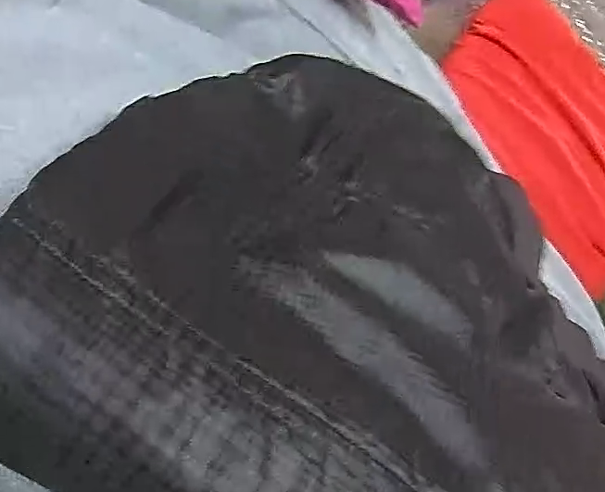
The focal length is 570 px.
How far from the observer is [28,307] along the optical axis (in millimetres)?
111

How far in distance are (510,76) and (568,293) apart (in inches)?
13.27

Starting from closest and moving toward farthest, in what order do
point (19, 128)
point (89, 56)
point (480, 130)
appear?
1. point (19, 128)
2. point (89, 56)
3. point (480, 130)

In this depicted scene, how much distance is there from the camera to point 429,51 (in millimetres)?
902

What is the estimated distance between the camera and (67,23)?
0.304 m

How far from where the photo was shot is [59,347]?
11.1 centimetres

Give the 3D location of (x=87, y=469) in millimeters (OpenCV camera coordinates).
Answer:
(-48, 49, 114)

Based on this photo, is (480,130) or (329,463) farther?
(480,130)

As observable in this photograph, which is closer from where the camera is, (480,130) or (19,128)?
(19,128)

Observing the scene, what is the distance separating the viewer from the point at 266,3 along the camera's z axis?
430mm

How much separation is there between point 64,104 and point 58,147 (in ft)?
0.114

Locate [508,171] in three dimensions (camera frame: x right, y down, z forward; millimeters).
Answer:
(261, -107, 697)

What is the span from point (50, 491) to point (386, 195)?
15.4cm

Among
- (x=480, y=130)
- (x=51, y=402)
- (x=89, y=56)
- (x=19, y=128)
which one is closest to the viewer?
(x=51, y=402)

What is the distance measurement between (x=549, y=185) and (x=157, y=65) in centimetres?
56.4

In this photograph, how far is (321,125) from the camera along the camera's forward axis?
0.232 meters

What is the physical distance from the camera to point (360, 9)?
49.6 cm

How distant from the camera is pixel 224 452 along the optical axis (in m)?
0.116

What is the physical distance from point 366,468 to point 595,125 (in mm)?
800

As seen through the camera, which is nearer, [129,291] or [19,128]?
[129,291]

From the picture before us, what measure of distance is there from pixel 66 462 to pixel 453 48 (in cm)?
76.6

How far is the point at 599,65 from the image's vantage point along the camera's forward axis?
2.568 feet

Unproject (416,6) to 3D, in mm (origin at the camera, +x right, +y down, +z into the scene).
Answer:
(100, -206, 445)
